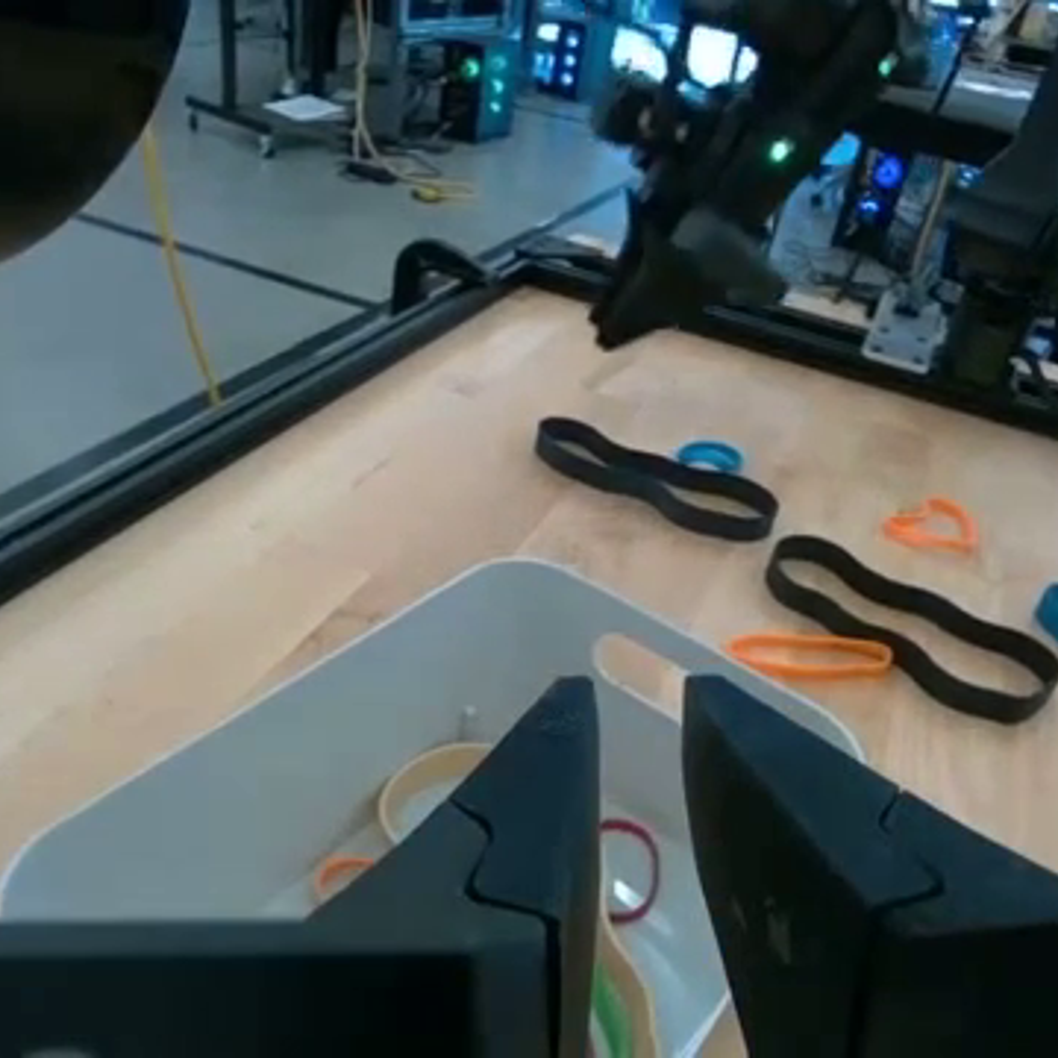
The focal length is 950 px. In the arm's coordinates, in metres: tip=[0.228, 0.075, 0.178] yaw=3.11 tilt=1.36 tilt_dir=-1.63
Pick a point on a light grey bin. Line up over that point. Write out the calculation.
Light grey bin: pixel (201, 841)
Where the gripper would land: below the image
Gap right in the image: about -0.082 m
Gap up in the image: about 0.087 m
Image right, in the arm's axes = (cos(yaw), sin(yaw)) = (cos(3.11), sin(3.11)) = (-1.000, 0.032)
Image up, in the arm's axes = (-sin(yaw), cos(yaw)) = (-0.032, -1.000)
Move = gap right * image right + gap up * image up = -0.082 * (-1.000, 0.032) + 0.087 * (-0.032, -1.000) = (0.079, -0.090) m
New position = tip + move = (0.228, 0.075) + (0.079, -0.090) = (0.307, -0.015) m
Distance to move = sqrt(0.079^2 + (-0.090)^2) = 0.120 m
Lined up already (within 0.02 m)? 0.120 >= 0.02, so no
